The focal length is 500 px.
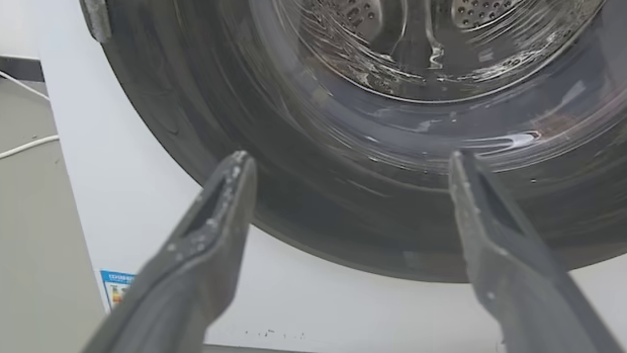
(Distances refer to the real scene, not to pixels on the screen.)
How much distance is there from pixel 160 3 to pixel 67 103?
5.75 inches

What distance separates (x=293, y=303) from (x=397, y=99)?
0.853 ft

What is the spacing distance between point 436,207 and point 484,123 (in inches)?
3.33

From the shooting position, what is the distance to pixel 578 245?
1.274 ft

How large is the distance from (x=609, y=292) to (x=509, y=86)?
0.264 meters

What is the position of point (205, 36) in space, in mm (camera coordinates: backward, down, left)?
(-351, -98, 74)

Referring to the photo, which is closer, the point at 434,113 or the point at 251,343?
the point at 434,113

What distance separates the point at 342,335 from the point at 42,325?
0.389m

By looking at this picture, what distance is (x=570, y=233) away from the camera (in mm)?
386

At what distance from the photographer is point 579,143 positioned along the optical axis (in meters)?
0.369

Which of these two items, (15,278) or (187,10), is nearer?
(187,10)

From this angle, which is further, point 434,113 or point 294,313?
point 294,313

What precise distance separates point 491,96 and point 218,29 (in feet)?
0.779

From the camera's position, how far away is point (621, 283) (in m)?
0.498

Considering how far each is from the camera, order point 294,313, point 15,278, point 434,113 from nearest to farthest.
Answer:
point 434,113 < point 294,313 < point 15,278

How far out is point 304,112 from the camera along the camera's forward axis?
0.401 m

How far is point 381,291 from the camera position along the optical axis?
1.756 ft

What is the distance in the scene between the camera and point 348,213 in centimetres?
42.3

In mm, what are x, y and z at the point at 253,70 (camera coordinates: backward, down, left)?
(-375, -80, 44)

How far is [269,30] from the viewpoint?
37.2 cm

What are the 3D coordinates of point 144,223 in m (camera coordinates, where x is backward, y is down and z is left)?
(-0.503, 0.043, 0.160)

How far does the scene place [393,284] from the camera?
0.524 meters

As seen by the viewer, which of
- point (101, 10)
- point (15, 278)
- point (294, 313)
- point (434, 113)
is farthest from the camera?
point (15, 278)
